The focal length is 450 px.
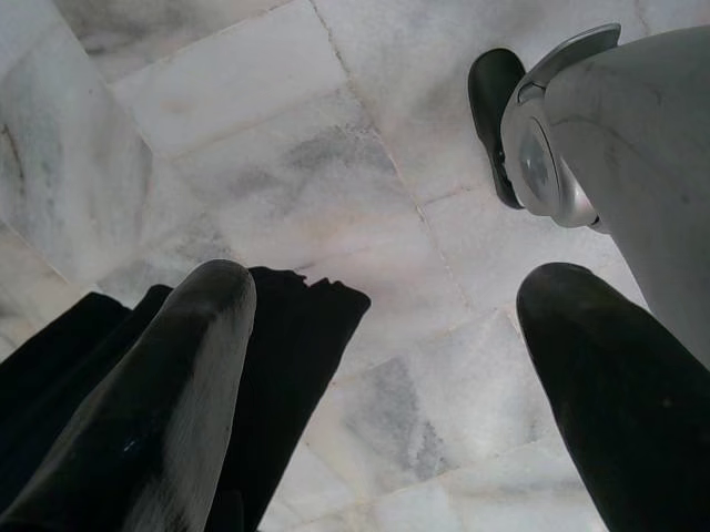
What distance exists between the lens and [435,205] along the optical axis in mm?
577

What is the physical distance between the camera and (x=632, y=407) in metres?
0.064

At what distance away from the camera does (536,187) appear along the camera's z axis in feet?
0.945

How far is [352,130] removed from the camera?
1.821ft

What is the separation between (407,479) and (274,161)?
560 millimetres

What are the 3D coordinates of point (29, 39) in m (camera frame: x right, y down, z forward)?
(-0.419, -0.292, 0.567)

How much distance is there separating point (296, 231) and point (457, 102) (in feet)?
0.866

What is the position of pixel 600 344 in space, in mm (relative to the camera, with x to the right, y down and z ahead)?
(39, 12, 72)

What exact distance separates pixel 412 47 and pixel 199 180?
323 millimetres

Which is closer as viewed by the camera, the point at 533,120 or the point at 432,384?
the point at 533,120

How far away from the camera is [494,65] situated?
487 mm

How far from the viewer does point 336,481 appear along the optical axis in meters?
0.784

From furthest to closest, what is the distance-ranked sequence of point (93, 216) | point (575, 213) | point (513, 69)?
1. point (93, 216)
2. point (513, 69)
3. point (575, 213)

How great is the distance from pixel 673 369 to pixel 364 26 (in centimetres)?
53.3

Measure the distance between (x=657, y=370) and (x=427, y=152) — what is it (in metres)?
0.517

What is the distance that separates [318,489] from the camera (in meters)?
0.800

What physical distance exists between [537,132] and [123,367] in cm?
25.3

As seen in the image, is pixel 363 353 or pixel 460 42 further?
pixel 363 353

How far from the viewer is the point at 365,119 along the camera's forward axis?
1.799 feet

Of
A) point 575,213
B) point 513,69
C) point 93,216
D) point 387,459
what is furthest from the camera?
point 387,459

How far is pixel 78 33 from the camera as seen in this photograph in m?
0.554

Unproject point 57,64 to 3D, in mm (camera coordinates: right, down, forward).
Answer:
(-388, -262, 573)
